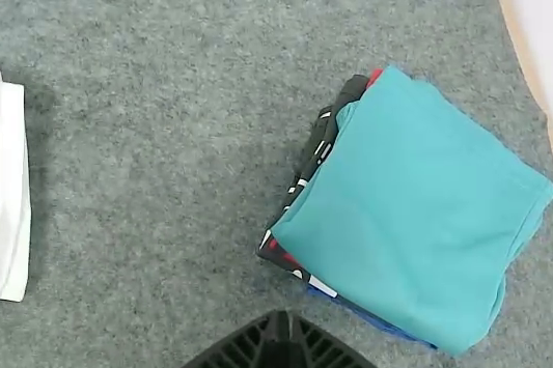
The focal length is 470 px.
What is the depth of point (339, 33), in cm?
40.7
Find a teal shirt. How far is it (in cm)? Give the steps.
Position in the image: (420, 206)
Edges: (300, 154), (514, 258)
Size in the image = sqrt((514 - 300)^2 + (258 - 154)^2) = 238 px
Actual size: about 16.8 cm
Distance = focal length * actual size / size in the image = 470 * 16.8 / 238 = 33.2 cm
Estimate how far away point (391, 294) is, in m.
0.286
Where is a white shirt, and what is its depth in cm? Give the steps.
Position in the image: (2, 186)
Edges: (4, 82), (4, 300)
Size in the image = 300 - 82 = 218 px
Actual size: about 13.2 cm
Distance = focal length * actual size / size in the image = 470 * 13.2 / 218 = 28.5 cm
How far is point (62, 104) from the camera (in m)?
0.308
